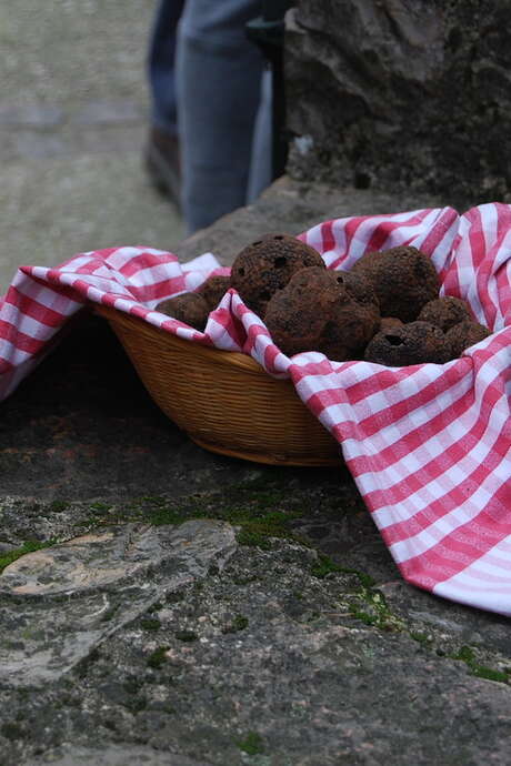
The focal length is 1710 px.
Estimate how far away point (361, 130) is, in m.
1.40
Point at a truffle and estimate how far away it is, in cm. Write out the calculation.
Pixel: (323, 314)
Opposite edges: (264, 315), (379, 312)
Apparent size = sqrt((379 - 264)^2 + (315 - 312)^2) = 115 px
True size ≈ 6.7 cm
Distance from the camera = focal length * true size / apparent size = 1710 * 6.7 / 115 = 99.6 cm
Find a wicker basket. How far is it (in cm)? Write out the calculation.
Pixel: (224, 399)
Opposite edges: (96, 308), (338, 463)
Apparent size = sqrt((338 - 96)^2 + (463 - 308)^2) = 287 px
True size ≈ 17.4 cm
Distance from the camera = focal length * true size / apparent size = 1710 * 17.4 / 287 = 103.7 cm
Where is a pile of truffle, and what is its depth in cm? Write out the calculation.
Pixel: (340, 304)
Opposite edges: (163, 301), (487, 328)
Apparent size = sqrt((487 - 163)^2 + (328 - 301)^2) = 325 px
True size ≈ 19.6 cm
Distance from the camera = focal length * true size / apparent size = 1710 * 19.6 / 325 = 103.1 cm
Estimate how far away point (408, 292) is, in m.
1.07
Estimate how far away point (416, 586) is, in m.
0.94
